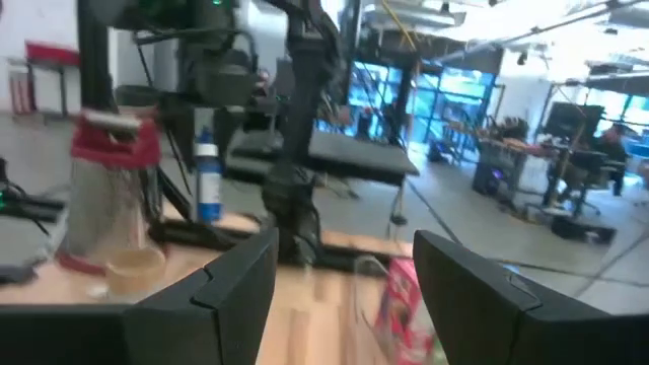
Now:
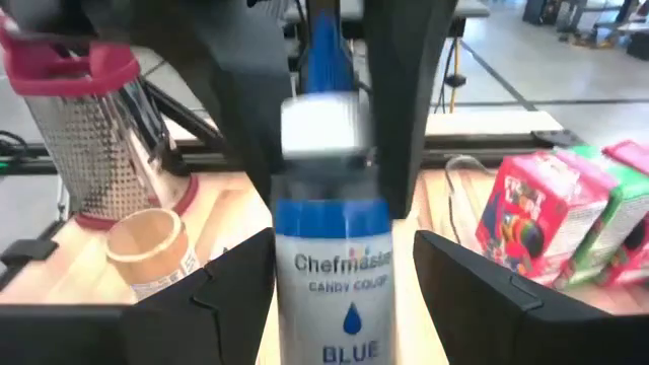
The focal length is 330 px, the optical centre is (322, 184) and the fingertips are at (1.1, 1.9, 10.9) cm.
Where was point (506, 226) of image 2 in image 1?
[392, 309]
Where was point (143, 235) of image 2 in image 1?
[134, 263]
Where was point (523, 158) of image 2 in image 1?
[404, 259]
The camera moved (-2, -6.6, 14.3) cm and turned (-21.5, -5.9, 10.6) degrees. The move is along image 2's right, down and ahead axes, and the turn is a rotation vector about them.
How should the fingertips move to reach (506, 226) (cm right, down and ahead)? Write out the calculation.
Match in image 1: (392, 309)
Lens distortion: small
Without the rotation = (392, 309) rotated by (21.5, 5.9, -10.6) degrees = (433, 164)
Disparity in x = 433 - 506 = -73 px
Pixels from centre = 433 - 322 = 111 px
Depth = (focal length * move right - pixels from centre * move ahead) / disparity = (330 * (-2) - 111 * 14.3) / (-73) = (-660 - 1587.3) / (-73) = -2247.3 / (-73) = 30.8 cm
Right of the camera: about 17.4 cm
Down from the camera: about 4.0 cm
Offset = (right, down, depth) - fingertips = (17.4, 4.0, 30.8) - (1.1, 1.9, 10.9) = (16.3, 2.1, 19.9) cm
Would the fingertips close on that exact spot? no
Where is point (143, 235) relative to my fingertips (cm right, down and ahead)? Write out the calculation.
Match in image 1: (134, 263)
Lens distortion: small
Without the rotation = (134, 263) rotated by (21.5, 5.9, -10.6) degrees = (187, 165)
Disparity in y = 165 - 235 = -70 px
Pixels from centre = 165 - 184 = -19 px
Depth = (focal length * move down - pixels from centre * move ahead) / disparity = (330 * (-6.6) - (-19) * 14.3) / (-70) = (-2178 - (-271.7)) / (-70) = -1906.3 / (-70) = 27.2 cm
Right of the camera = (x - centre x) * depth / focal length = (143 - 322) * 27.2 / 330 = -14.8 cm
Down from the camera = (y - centre y) * depth / focal length = (235 - 184) * 27.2 / 330 = 4.2 cm
Offset = (right, down, depth) - fingertips = (-14.8, 4.2, 27.2) - (1.1, 1.9, 10.9) = (-15.9, 2.3, 16.3) cm
Would the fingertips close on that exact spot? no
